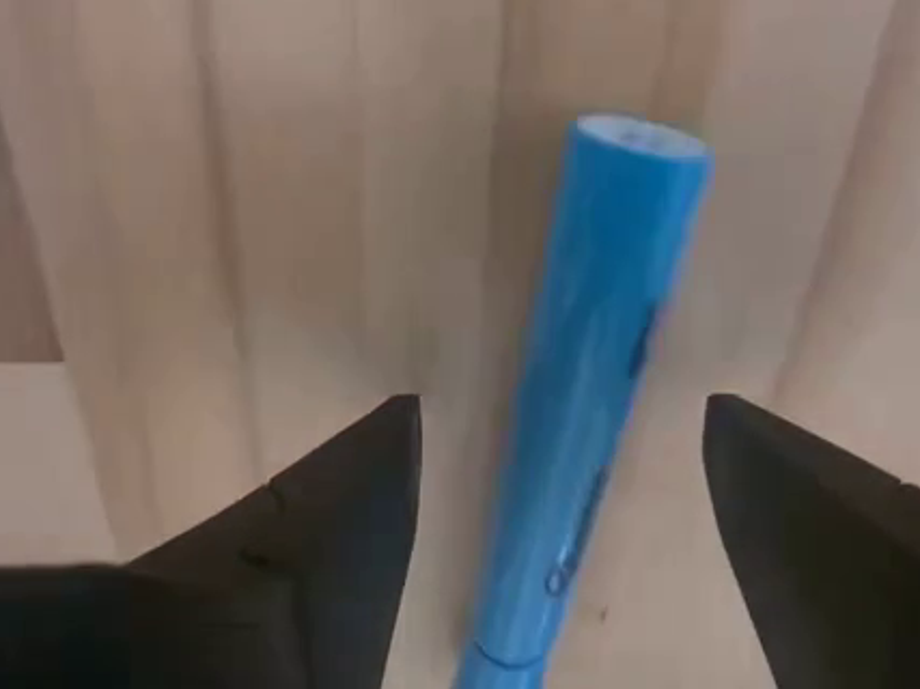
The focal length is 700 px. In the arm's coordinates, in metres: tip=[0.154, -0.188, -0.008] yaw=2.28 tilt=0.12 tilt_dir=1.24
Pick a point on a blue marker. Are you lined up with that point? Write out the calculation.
Blue marker: pixel (589, 380)
Going straight down, the gripper lands at: (569, 424)
Error right in the image ≈ 0.001 m
Error up in the image ≈ 0.012 m
Image right, in the arm's axes = (cos(yaw), sin(yaw)) = (cos(2.28), sin(2.28)) = (-0.651, 0.759)
Image up, in the arm's axes = (-sin(yaw), cos(yaw)) = (-0.759, -0.651)
Move = error right × image right + error up × image up = 0.001 × (-0.651, 0.759) + 0.012 × (-0.759, -0.651) = (-0.010, -0.007) m
Target = tip + move = (0.154, -0.188) + (-0.010, -0.007) = (0.144, -0.195) m
Distance to move = √((-0.010)² + (-0.007)²) = 0.012 m
Lined up (within 0.02 m)? 0.012 < 0.02, so yes
